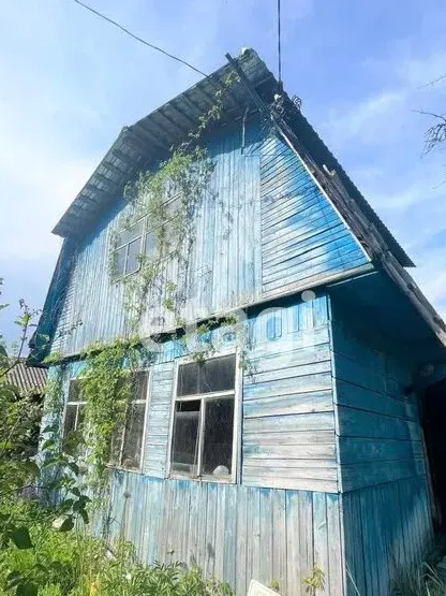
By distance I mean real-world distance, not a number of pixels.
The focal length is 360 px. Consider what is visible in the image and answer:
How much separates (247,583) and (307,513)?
1.18m

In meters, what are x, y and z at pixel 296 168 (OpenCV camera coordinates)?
(1.01, -1.75, 5.04)

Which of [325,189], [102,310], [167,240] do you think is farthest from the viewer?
[102,310]

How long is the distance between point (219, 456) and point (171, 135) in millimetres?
6143

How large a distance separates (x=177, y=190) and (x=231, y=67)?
218 centimetres

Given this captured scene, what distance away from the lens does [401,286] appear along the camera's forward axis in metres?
4.01

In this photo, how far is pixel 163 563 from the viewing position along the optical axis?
4.82m

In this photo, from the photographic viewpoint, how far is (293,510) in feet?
12.2

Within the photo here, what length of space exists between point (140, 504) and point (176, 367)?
230 centimetres

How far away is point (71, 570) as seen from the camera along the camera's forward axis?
15.1 feet

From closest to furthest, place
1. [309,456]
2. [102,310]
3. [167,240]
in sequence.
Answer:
[309,456], [167,240], [102,310]

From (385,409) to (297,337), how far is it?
6.66ft

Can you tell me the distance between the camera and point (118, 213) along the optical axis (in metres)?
8.82

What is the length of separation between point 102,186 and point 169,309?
4.44 m

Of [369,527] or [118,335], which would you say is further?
[118,335]

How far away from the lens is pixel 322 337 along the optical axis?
4.14m

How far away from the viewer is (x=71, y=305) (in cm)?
964

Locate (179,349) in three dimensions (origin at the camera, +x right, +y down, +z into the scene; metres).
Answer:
(-0.71, 0.86, 5.85)

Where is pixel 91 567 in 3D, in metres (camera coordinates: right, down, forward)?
(-1.65, 3.39, 4.24)

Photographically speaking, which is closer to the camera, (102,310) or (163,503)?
(163,503)

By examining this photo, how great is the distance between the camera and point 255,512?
13.2 feet

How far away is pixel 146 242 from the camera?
7.57 metres

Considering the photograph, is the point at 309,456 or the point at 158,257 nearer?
the point at 309,456
